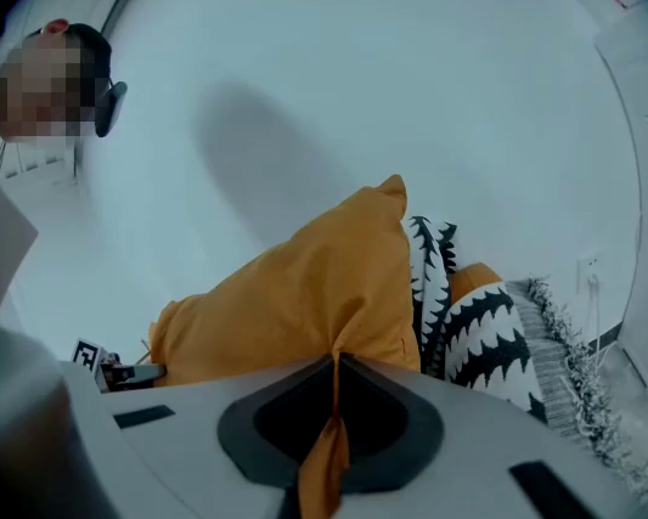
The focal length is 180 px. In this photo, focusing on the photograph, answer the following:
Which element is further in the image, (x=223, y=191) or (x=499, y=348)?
(x=223, y=191)

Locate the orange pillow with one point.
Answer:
(302,288)

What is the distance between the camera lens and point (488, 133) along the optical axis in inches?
7.40

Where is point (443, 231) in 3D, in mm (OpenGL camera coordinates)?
(195, 47, -264)

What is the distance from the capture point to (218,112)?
1.068ft

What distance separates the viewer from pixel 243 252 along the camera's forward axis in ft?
1.495

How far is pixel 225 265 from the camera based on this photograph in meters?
0.506

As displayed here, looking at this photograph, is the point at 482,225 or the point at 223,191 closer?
the point at 482,225

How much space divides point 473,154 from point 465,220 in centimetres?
10.8

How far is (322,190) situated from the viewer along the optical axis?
324mm

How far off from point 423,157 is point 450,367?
29.7cm

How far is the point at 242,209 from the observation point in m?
0.405

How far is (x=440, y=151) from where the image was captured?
0.754ft

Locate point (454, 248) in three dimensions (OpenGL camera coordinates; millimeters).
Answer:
(227, 20, -276)

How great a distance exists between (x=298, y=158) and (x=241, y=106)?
0.185 m

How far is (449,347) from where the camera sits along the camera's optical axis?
171 mm

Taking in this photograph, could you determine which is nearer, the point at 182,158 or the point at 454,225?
the point at 454,225

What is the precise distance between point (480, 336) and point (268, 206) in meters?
0.412
